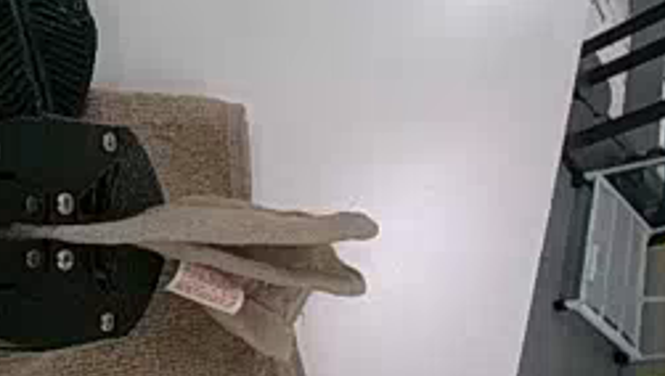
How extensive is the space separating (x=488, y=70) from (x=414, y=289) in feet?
0.663

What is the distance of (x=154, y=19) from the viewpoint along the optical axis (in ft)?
0.969

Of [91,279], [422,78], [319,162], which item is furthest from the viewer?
[422,78]

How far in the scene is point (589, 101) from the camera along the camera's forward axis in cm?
218.7

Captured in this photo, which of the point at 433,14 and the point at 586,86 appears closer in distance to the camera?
the point at 433,14

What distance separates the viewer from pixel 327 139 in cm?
34.3

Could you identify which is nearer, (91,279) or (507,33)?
(91,279)

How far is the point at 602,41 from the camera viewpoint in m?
1.895

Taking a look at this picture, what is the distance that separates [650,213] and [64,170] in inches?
100.64

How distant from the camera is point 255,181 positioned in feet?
1.006

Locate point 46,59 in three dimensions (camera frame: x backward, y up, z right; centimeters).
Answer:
(-19.9, 4.3, -9.5)

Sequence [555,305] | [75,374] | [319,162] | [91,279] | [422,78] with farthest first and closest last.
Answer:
1. [555,305]
2. [422,78]
3. [319,162]
4. [75,374]
5. [91,279]

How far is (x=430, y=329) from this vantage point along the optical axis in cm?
35.3

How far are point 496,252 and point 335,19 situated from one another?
0.195 metres

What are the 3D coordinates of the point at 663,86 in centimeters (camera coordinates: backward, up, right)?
(-277.8, 50.1, 162.8)

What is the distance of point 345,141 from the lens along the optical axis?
0.351 m

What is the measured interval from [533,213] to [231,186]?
0.892 feet

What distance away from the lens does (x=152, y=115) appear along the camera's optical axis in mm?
253

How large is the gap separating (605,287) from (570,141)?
53.1 centimetres

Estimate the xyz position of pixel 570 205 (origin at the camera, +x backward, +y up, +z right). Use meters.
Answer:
(-2.034, -0.063, 0.860)

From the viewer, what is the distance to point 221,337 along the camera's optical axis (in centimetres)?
25.0

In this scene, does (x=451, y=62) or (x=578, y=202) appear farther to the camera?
(x=578, y=202)

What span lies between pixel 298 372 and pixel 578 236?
6.325 feet
